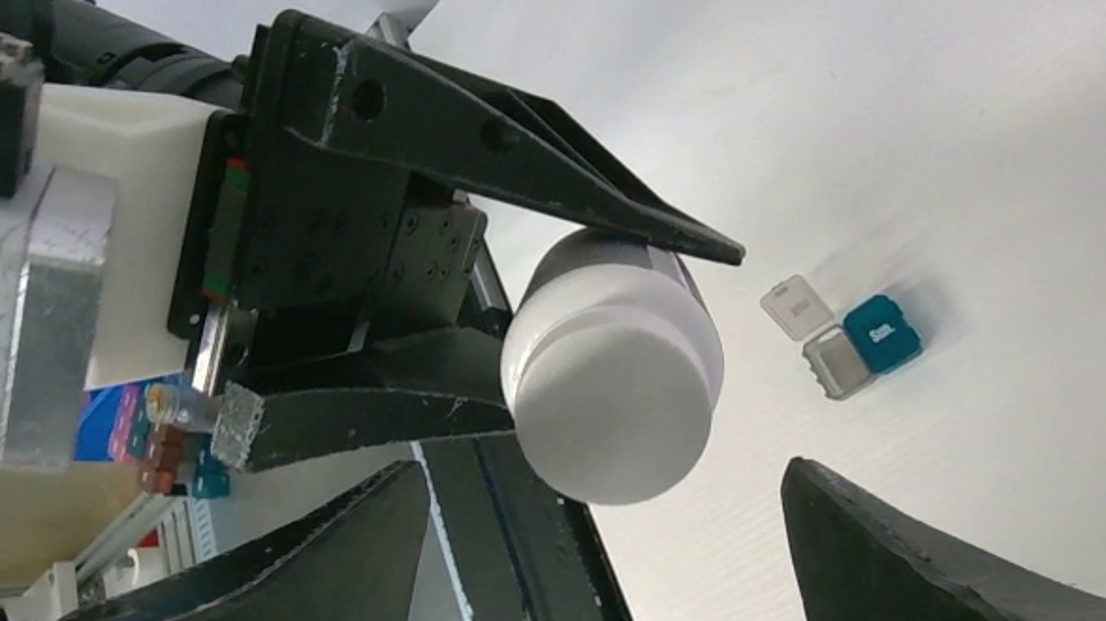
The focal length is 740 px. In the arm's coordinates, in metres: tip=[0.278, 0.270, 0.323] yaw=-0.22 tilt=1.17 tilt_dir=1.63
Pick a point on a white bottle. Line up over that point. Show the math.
White bottle: at (612, 356)
Where the gripper would land: (604, 473)
Error right in the picture ≈ 0.009 m
Error up in the picture ≈ 0.021 m
Picture right, in the arm's axes = (cos(yaw), sin(yaw)) = (cos(-0.22), sin(-0.22)) = (0.976, -0.218)
Picture up, in the arm's axes = (-sin(yaw), cos(yaw)) = (0.218, 0.976)
Move = error right × picture right + error up × picture up = 0.009 × (0.976, -0.218) + 0.021 × (0.218, 0.976) = (0.013, 0.019) m
Target = tip + move = (0.278, 0.270) + (0.013, 0.019) = (0.291, 0.289) m
Length of the move = √(0.013² + 0.019²) = 0.023 m
Already lined up (within 0.02 m)? 0.023 ≥ 0.02, so no
